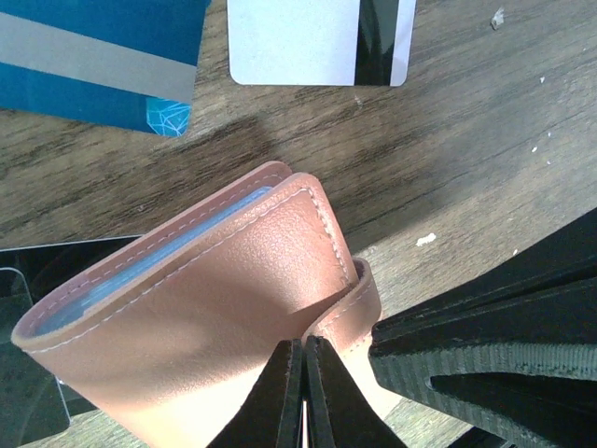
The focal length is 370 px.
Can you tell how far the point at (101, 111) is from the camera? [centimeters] 7.9 centimeters
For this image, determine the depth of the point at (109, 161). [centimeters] 8.5 centimeters
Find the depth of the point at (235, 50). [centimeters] 8.7 centimeters
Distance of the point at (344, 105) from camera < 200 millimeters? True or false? true
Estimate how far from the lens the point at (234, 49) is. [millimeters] 87 millimeters
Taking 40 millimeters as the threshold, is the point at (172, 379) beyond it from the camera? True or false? true
